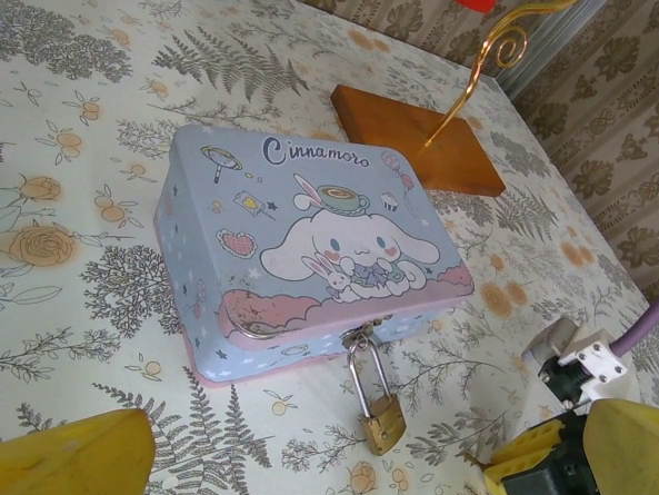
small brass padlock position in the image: (383, 421)
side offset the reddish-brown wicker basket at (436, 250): Not in this picture.
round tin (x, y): No round tin in view.
